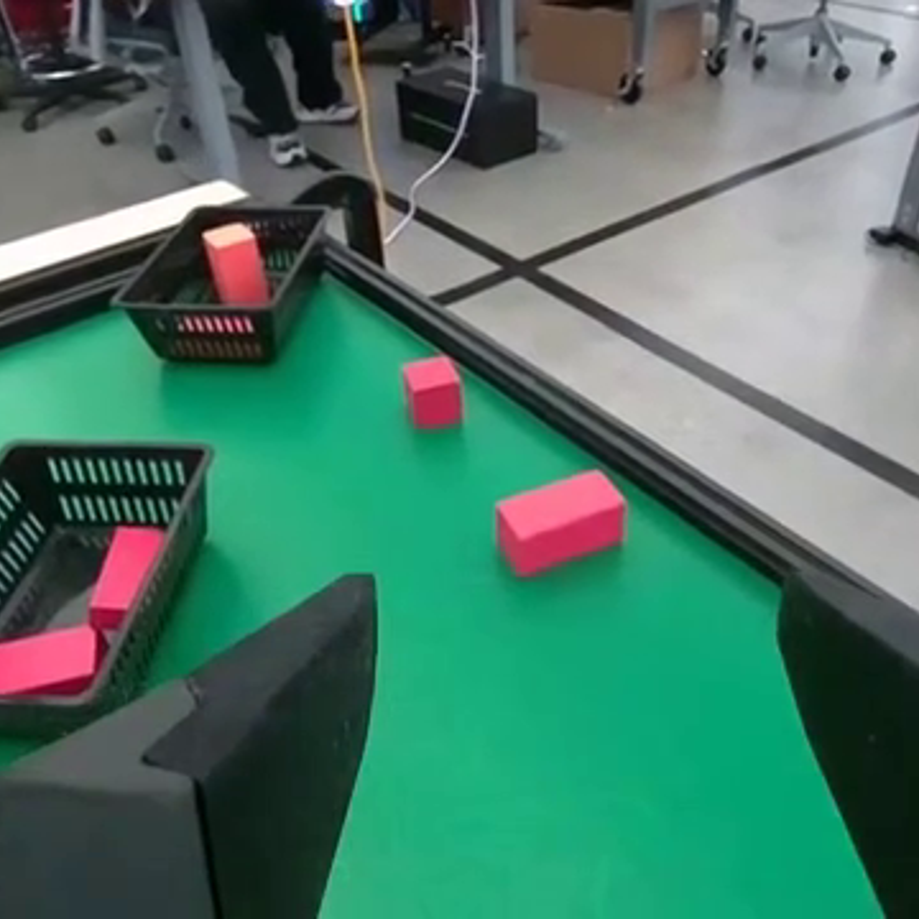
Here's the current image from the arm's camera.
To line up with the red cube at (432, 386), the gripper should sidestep left.
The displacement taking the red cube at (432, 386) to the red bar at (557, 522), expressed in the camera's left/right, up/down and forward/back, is 6.9 cm to the right, 7.5 cm down and 8.9 cm back.
